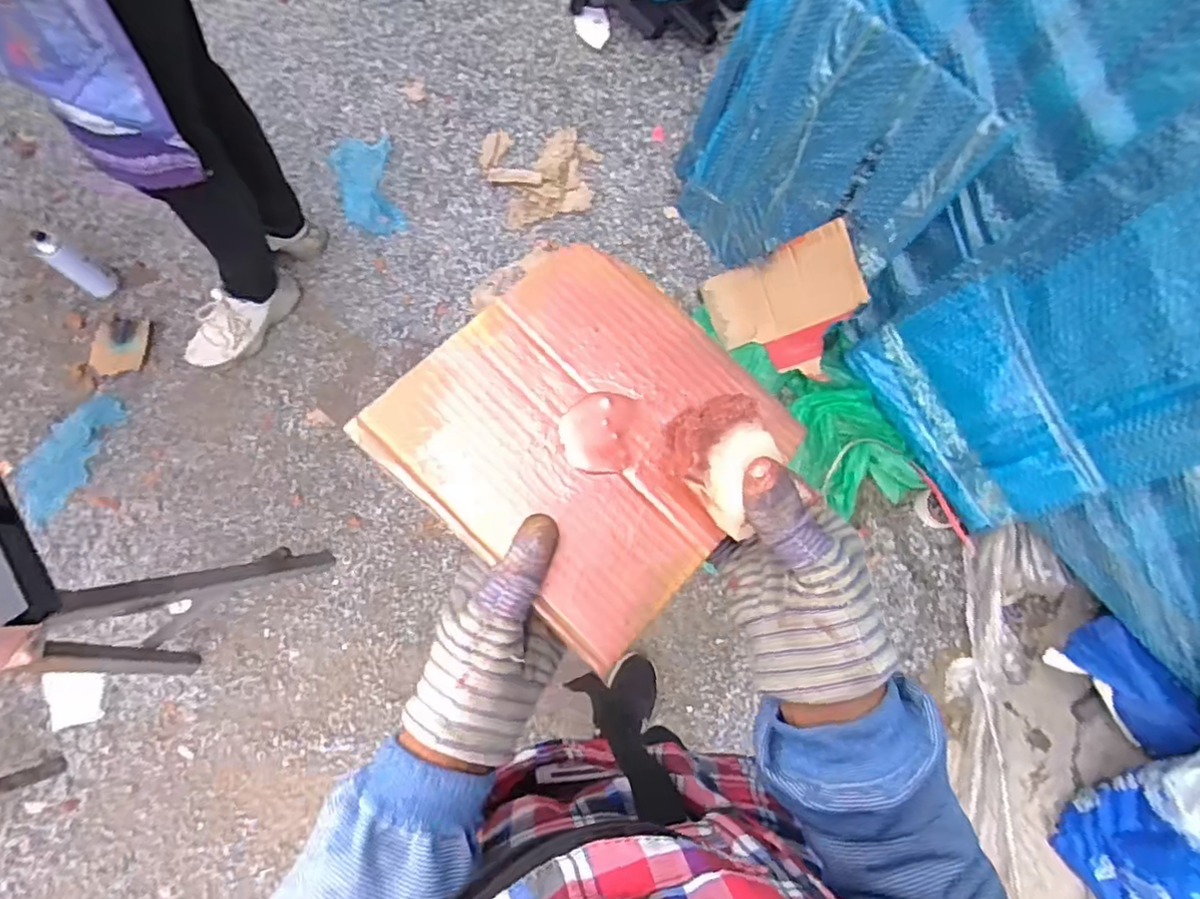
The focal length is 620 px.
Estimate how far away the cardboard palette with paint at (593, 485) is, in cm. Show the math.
Edge pixels: (451, 335), (697, 569)
Real size ≈ 18.4 cm
Size in pixels = sqrt((697 - 451)^2 + (569 - 335)^2) = 340 px
Distance from the camera = focal length * real size / size in pixels = 620 * 18.4 / 340 = 33.6 cm
